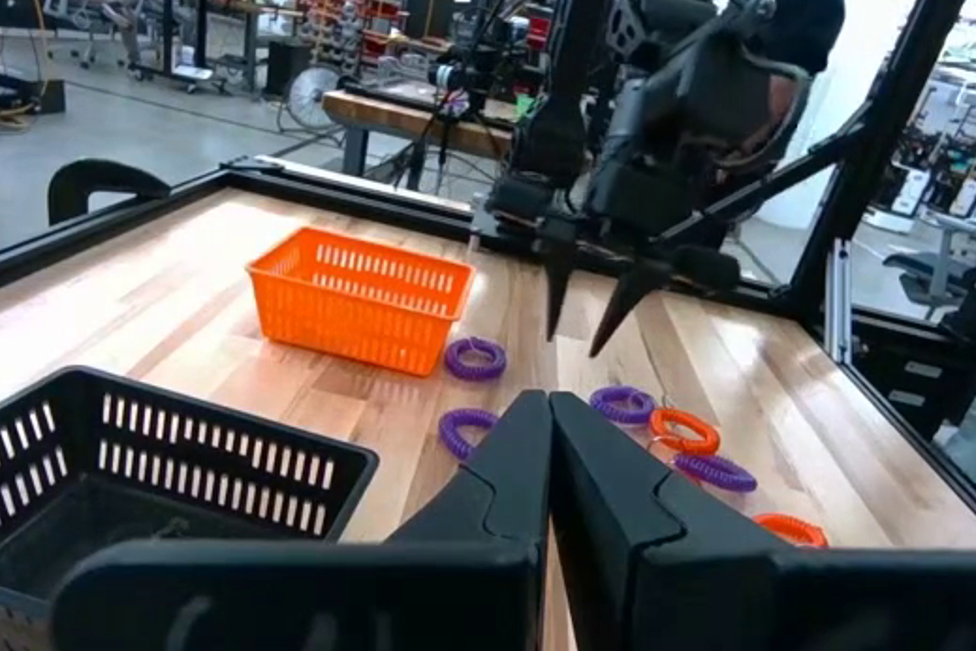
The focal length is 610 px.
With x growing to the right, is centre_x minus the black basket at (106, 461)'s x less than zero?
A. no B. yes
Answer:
A. no
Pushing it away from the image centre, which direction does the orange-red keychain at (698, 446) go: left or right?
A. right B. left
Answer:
A. right
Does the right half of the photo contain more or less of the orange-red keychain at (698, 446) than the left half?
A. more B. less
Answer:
A. more
